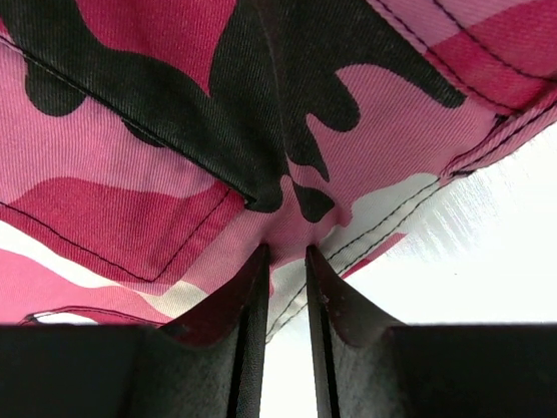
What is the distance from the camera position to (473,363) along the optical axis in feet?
0.104

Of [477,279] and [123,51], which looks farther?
[477,279]

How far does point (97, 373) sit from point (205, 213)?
9.8 cm

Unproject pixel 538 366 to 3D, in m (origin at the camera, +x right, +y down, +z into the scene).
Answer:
(0.021, 0.013, 0.032)

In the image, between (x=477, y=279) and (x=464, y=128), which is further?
(x=477, y=279)

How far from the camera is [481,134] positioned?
93 mm

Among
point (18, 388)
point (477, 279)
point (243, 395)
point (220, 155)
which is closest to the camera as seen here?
point (18, 388)

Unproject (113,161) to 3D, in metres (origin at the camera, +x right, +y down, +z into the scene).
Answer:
(-0.047, -0.013, 0.112)

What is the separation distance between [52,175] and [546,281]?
0.162 meters

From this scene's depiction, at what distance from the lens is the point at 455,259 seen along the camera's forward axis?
0.136 m

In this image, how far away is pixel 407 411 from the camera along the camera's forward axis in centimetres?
3.1

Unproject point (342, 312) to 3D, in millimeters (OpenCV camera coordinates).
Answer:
(14, 22, 84)

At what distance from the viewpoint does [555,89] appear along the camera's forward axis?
0.080m

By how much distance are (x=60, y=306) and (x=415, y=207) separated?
0.509 feet

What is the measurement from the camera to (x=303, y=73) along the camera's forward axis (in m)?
0.095

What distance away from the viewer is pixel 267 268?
0.126m

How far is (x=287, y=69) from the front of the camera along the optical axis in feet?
0.318

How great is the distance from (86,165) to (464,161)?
105 mm

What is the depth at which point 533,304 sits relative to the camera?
0.138 meters

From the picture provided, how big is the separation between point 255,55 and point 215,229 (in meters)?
0.059

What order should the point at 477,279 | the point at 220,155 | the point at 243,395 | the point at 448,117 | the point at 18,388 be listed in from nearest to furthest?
1. the point at 18,388
2. the point at 243,395
3. the point at 448,117
4. the point at 220,155
5. the point at 477,279

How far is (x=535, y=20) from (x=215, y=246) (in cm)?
11.0
